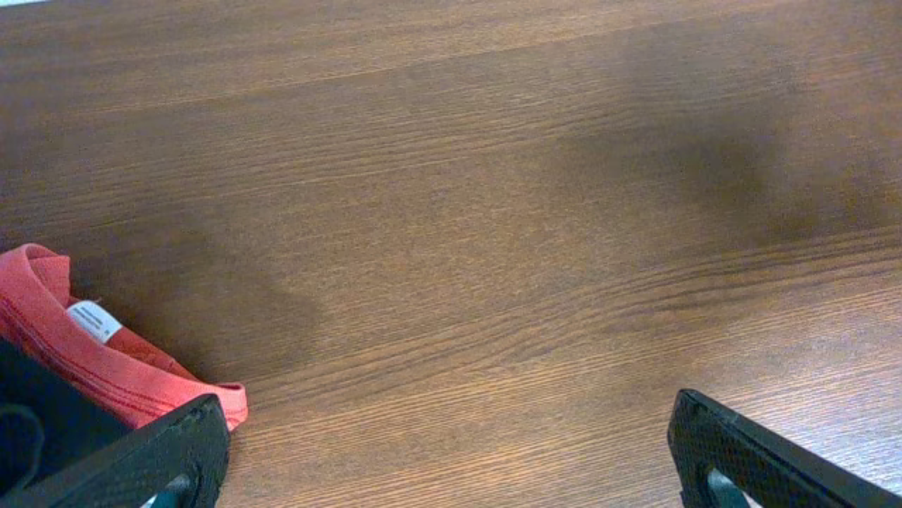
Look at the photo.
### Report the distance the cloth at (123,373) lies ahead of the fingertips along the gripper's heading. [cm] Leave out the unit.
11.8

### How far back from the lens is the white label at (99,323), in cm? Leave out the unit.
25.5

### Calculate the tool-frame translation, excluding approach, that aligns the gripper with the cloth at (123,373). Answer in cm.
17.5 to the left, 9.1 down

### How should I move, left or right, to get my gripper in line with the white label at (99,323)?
left

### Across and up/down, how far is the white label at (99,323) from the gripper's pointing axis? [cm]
19.9 to the left, 7.5 down

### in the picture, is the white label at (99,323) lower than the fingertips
no

